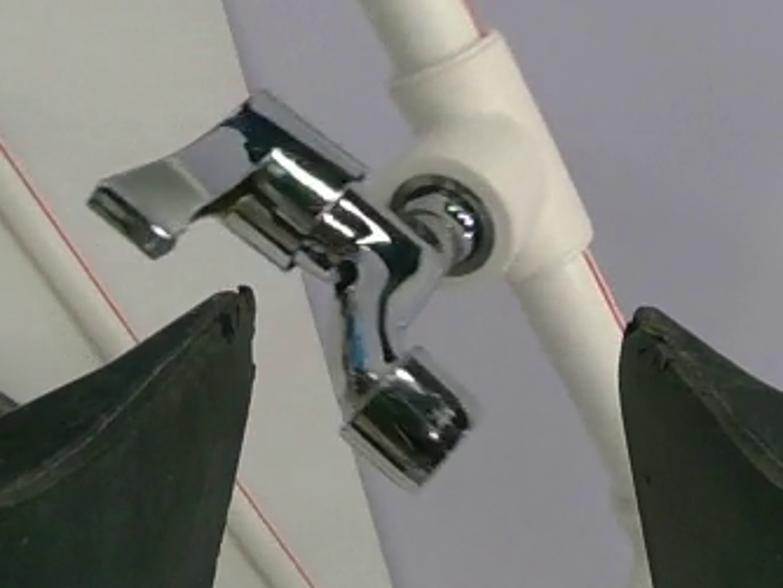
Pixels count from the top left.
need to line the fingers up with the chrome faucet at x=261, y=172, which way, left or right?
Left.
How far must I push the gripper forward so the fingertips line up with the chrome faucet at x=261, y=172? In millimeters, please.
Roughly 39 mm.
